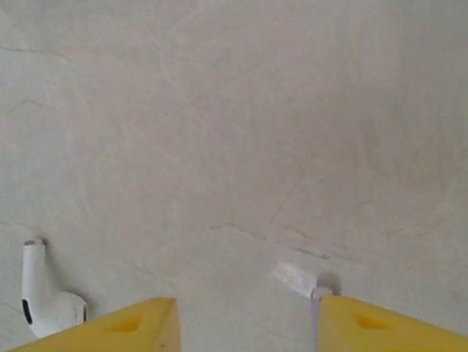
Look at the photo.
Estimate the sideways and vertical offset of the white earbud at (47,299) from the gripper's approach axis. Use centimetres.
6.1 cm to the left; 4.2 cm down

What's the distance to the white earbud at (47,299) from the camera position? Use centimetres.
15.5 cm

